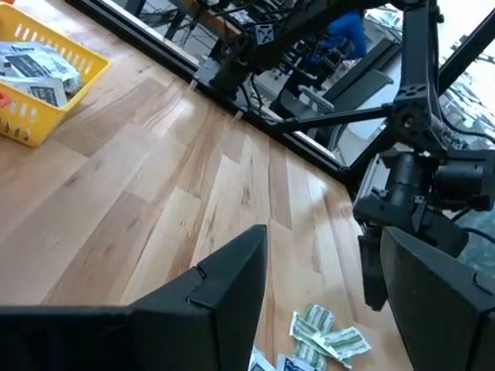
distance gripper fingertips→the yellow basket near (29,119)?
1. 493 mm
2. 310 mm
2.

